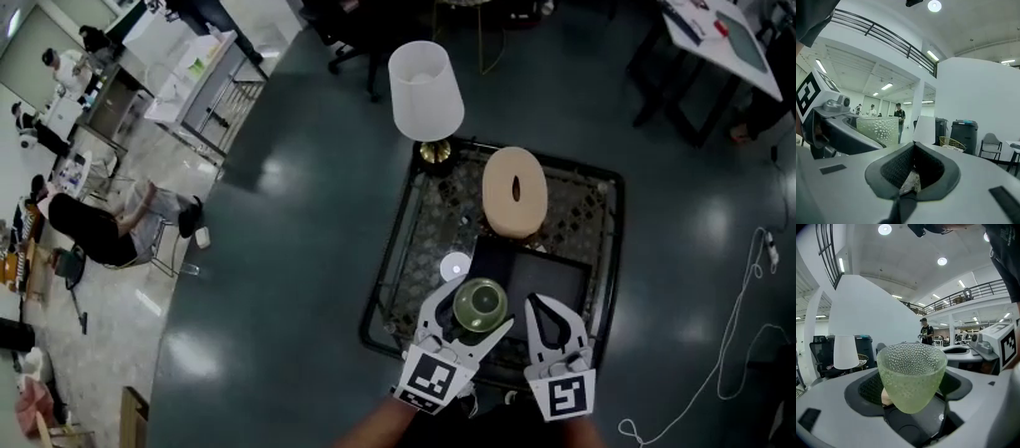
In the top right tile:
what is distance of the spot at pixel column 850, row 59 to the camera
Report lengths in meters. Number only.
2.05
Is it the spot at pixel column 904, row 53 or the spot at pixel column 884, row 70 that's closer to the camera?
spot at pixel column 904, row 53
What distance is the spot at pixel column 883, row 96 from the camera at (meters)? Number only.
6.10
